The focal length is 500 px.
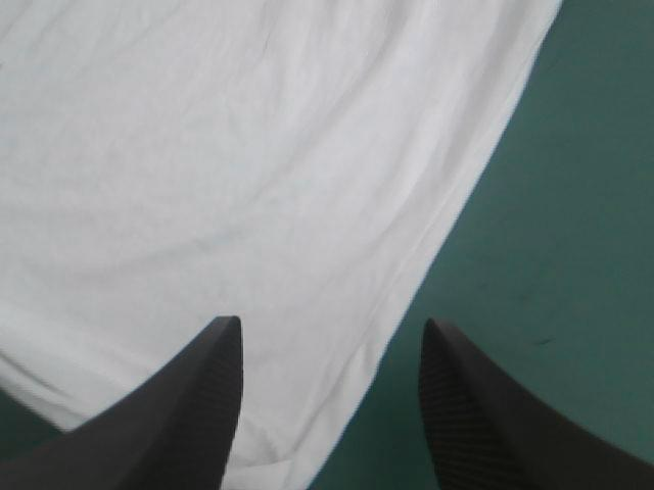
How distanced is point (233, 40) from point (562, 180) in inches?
8.08

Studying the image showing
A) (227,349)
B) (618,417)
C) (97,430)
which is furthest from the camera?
(618,417)

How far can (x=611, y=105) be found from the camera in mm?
271

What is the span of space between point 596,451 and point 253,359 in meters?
0.213

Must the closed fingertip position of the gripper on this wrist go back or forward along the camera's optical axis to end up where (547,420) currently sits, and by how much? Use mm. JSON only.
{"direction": "back", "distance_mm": 44}

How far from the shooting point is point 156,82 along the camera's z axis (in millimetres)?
309

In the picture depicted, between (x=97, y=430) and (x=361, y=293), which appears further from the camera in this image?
(x=361, y=293)

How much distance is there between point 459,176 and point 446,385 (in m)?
0.184

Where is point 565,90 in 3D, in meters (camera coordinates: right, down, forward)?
(0.130, -0.071, 0.276)

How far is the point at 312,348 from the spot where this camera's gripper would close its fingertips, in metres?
0.144

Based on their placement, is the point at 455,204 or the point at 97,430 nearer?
the point at 97,430

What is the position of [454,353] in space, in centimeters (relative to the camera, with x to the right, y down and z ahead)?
(2.5, 2.6, 10.0)

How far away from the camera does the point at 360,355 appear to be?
257 mm

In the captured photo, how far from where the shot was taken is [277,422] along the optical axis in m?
0.255

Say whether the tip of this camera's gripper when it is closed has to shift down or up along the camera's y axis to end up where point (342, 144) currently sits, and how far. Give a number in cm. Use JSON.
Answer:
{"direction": "up", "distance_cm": 7.5}

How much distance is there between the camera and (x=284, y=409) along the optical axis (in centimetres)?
25.7

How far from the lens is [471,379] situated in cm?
9.0

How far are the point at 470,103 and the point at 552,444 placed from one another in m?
0.231

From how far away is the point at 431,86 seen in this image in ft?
0.926

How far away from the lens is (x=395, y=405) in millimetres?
253

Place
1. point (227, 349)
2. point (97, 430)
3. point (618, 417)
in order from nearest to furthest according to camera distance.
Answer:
point (97, 430) < point (227, 349) < point (618, 417)

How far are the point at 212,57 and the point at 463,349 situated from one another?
0.260 m

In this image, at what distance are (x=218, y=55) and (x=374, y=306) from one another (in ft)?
0.581

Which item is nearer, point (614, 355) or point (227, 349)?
point (227, 349)

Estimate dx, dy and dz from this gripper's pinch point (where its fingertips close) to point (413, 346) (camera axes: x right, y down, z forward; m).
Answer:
(0.043, 0.032, 0.136)

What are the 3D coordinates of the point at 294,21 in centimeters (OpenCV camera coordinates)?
(-1.9, -12.0, 30.5)

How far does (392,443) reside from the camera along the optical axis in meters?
0.250
